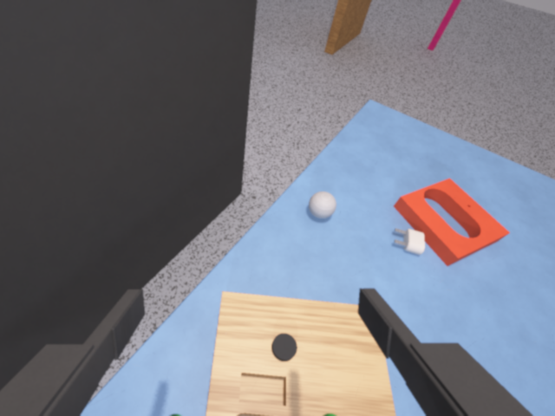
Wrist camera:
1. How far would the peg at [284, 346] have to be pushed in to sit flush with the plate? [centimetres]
About 0.8 centimetres
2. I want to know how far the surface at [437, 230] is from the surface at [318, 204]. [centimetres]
About 18.3 centimetres
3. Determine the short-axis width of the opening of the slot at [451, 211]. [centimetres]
About 4.9 centimetres
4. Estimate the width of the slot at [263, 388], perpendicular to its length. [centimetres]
About 2.3 centimetres
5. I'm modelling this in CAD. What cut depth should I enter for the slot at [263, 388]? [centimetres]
About 1.7 centimetres
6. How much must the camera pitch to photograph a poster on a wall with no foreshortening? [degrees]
About 52 deg
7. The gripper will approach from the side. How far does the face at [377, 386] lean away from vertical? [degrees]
About 90 deg
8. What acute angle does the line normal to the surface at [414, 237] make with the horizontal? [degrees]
About 89 deg
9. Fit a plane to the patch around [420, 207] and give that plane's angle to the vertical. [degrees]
About 90 deg
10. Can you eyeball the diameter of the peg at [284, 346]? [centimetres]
About 2.4 centimetres
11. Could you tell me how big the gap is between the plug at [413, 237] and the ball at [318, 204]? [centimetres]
About 9.7 centimetres
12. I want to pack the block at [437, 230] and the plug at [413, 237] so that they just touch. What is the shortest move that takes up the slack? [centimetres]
About 0.5 centimetres
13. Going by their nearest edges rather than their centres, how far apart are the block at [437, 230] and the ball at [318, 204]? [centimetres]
About 11.2 centimetres
